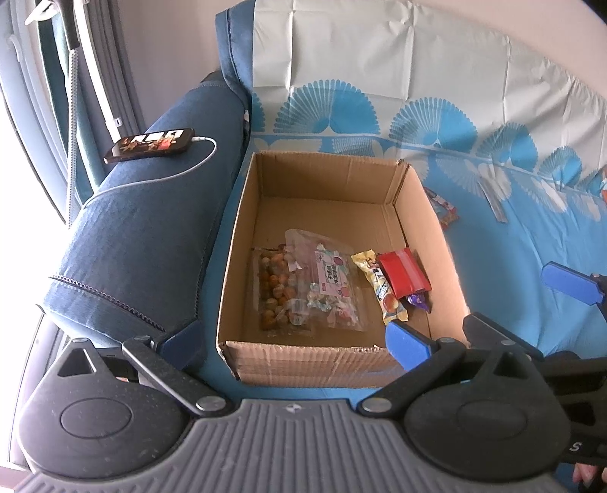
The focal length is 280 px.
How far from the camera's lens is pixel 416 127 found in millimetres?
660

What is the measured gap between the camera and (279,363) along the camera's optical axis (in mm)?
279

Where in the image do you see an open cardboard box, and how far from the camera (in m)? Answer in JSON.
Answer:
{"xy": [304, 360], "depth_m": 0.271}

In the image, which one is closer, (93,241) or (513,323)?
(93,241)

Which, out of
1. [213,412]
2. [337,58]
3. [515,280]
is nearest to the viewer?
[213,412]

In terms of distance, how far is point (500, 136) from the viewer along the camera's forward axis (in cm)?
62.8

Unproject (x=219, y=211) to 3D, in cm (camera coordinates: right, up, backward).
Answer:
(-13.8, 7.4, -49.1)

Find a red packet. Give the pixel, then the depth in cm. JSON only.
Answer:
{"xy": [404, 273], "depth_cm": 39.9}

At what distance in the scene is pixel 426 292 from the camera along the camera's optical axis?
1.300ft

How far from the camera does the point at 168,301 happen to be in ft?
1.044

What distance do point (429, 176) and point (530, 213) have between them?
1.088ft

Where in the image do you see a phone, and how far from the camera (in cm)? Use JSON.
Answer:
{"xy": [150, 144], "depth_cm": 41.1}

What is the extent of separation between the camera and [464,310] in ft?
0.942

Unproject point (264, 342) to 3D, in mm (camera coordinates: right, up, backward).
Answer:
(-41, -117, -358)

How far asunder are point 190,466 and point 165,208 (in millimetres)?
371

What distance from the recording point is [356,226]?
501 millimetres

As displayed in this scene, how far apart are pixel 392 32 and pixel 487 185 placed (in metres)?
0.479

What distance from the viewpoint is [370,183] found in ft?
1.654

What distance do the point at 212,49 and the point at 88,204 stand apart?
0.696 meters

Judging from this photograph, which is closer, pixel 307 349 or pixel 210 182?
pixel 307 349
